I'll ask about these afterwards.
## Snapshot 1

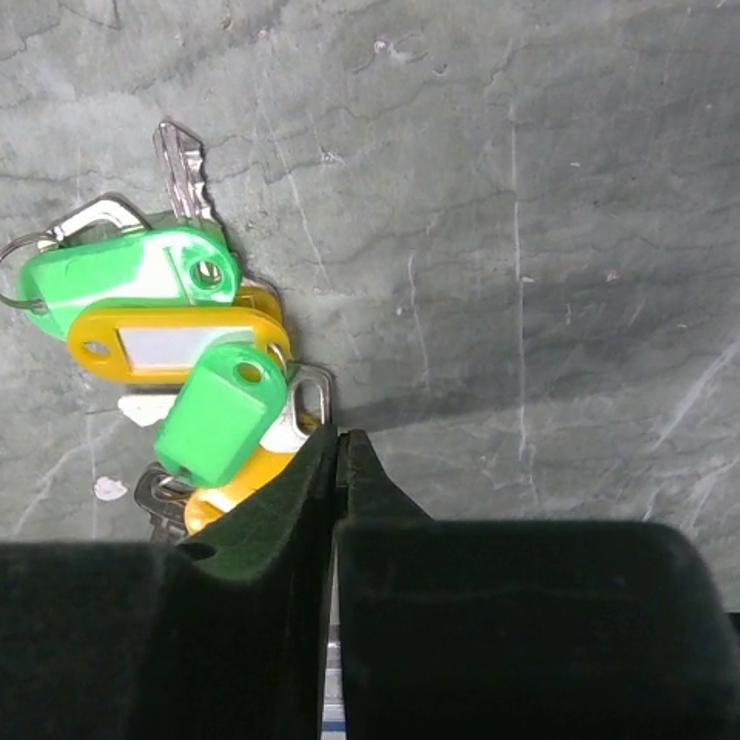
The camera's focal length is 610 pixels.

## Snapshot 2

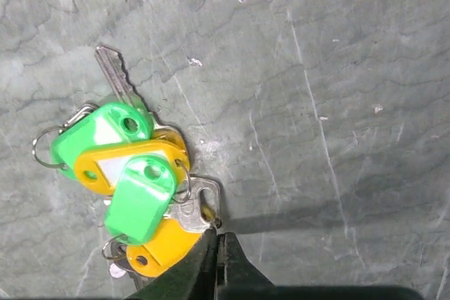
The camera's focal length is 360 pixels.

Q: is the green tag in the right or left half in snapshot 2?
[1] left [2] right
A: [1]
